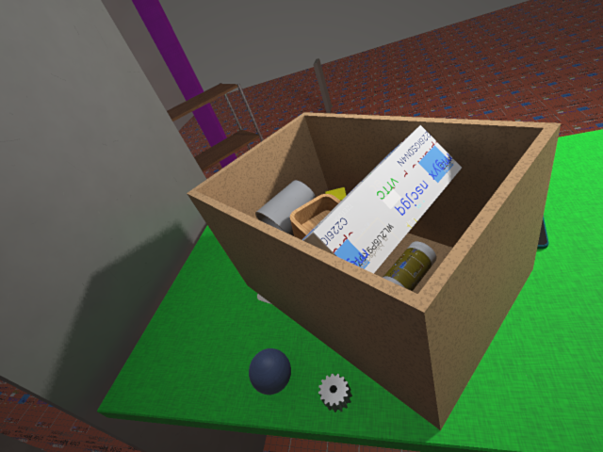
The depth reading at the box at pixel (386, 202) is 33.1 centimeters.
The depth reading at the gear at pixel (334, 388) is 39.7 centimeters.
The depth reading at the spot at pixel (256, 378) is 39.9 centimeters.
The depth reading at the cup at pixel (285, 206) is 46.5 centimeters.
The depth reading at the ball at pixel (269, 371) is 39.8 centimeters.
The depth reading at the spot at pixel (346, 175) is 59.0 centimeters.
